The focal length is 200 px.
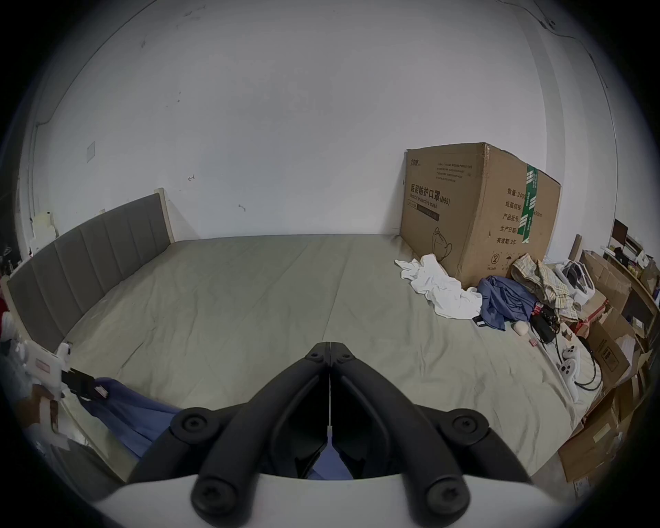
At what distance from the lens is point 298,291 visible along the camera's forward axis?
598 millimetres

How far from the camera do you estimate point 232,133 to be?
830mm

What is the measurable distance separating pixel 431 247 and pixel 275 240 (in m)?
0.76

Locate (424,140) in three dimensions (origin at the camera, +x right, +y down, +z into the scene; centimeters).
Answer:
(52.9, -69.3, 86.5)

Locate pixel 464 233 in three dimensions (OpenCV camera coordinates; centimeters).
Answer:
(42.6, -10.0, 52.0)

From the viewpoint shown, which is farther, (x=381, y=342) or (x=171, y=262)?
(x=171, y=262)

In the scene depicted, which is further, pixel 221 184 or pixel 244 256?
pixel 221 184

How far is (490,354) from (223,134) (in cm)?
145.6

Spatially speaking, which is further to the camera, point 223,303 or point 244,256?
point 244,256

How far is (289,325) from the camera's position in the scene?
469 millimetres

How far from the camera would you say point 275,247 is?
0.92 m

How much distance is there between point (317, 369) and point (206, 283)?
70.0 centimetres

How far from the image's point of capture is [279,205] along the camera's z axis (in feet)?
3.42

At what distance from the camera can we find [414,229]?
0.91 m

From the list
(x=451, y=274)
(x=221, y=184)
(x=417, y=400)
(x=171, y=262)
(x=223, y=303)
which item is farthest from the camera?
(x=221, y=184)

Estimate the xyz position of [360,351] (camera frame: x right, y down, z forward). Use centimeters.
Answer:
(6.7, 19.0, 39.9)

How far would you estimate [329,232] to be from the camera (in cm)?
112.5

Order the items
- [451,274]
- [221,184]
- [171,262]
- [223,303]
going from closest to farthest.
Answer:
[223,303] → [451,274] → [171,262] → [221,184]

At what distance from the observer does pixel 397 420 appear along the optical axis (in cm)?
4.7

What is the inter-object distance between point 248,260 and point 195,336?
0.44 meters

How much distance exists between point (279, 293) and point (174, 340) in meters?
0.34

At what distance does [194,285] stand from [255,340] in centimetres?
39.0

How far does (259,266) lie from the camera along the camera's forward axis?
74.0cm
